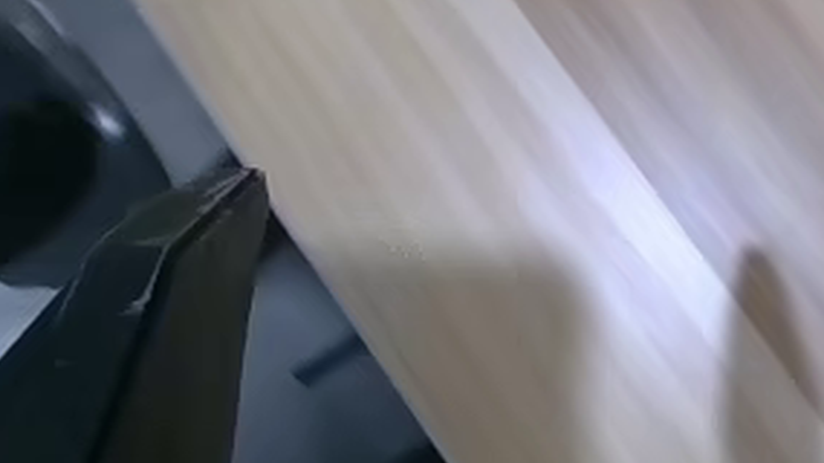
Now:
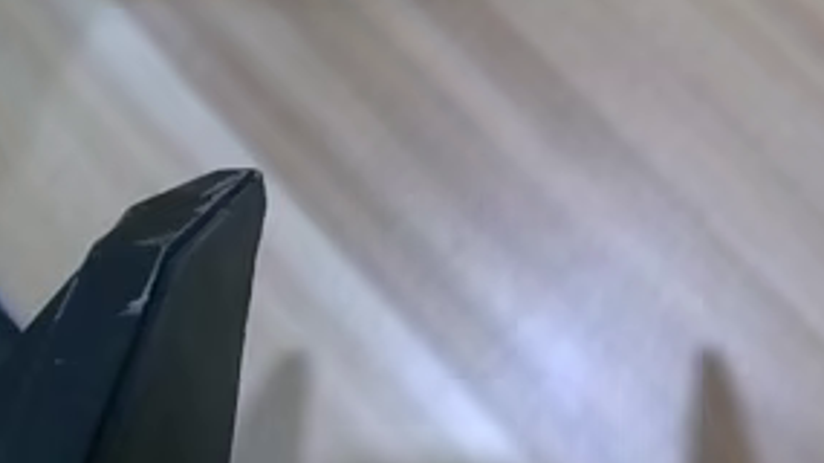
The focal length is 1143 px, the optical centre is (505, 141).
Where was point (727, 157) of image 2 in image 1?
out of view
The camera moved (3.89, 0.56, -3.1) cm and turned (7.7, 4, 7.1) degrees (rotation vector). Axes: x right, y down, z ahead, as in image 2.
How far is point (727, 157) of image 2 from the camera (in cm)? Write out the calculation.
In image 1: out of view, so can't triangulate
Depth by eye ≈ 21.9 cm
